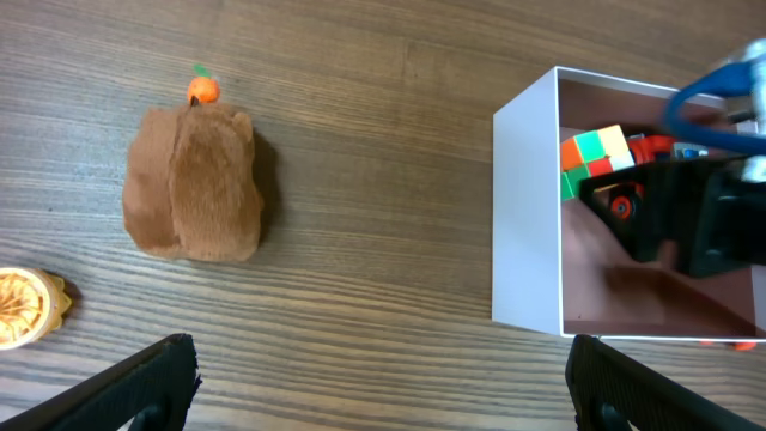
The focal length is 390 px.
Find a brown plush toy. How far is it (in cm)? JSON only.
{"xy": [193, 202], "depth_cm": 21.9}
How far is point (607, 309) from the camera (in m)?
0.364
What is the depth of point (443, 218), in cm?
34.2
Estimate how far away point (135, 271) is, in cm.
28.2
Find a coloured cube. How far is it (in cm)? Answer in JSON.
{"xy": [589, 143], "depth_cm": 30.3}
